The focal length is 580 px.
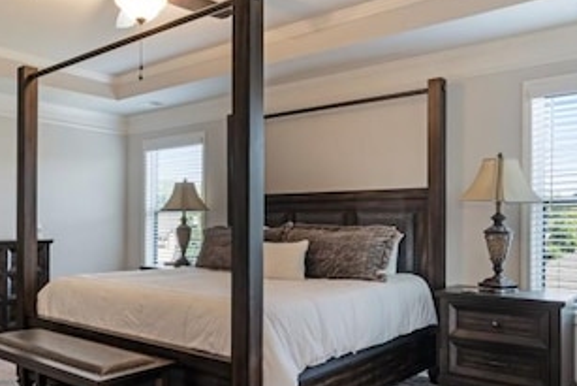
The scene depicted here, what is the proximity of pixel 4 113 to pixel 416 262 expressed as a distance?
419 centimetres

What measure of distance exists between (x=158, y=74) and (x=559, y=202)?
3.63 meters

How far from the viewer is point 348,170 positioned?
5.10 m

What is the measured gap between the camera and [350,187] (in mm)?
5072

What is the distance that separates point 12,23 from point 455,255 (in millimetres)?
3785

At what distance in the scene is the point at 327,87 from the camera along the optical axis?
207 inches

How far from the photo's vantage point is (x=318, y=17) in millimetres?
4525

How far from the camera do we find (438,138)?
4.52 meters

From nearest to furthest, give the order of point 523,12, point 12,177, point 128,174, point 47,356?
point 47,356
point 523,12
point 12,177
point 128,174

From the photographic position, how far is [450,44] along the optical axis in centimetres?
444

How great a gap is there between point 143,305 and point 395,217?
2312mm

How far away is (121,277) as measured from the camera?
151 inches

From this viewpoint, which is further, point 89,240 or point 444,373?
point 89,240

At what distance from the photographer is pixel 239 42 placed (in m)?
2.68

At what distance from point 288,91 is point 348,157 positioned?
0.91 metres

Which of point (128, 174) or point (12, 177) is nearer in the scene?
point (12, 177)

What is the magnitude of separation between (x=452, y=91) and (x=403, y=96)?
373mm

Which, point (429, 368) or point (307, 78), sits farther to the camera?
point (307, 78)

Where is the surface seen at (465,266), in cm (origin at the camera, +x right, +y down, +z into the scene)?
(128, 56, 449)

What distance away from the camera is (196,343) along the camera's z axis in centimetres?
286

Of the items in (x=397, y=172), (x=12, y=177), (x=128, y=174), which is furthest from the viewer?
(x=128, y=174)

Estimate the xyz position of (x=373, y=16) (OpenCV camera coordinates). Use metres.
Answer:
(0.57, -1.23, 4.33)

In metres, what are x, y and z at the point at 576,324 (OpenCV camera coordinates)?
(1.85, 0.87, 4.01)
